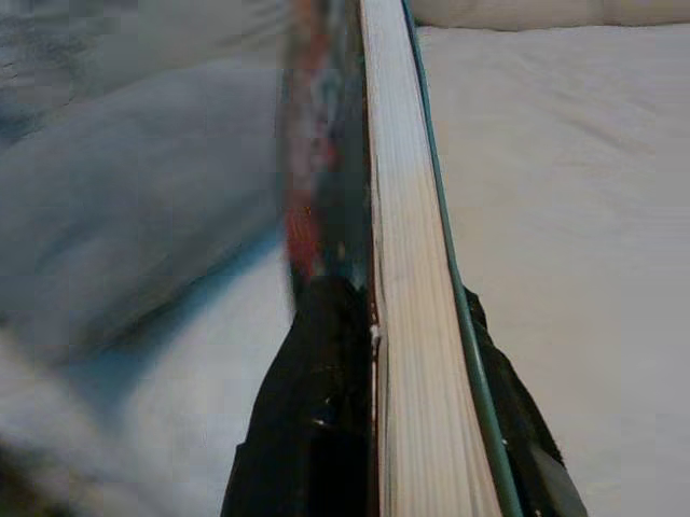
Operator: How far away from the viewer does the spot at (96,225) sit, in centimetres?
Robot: About 30.1cm
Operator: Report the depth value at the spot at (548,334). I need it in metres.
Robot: About 0.346m
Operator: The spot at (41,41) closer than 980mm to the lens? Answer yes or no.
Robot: Yes
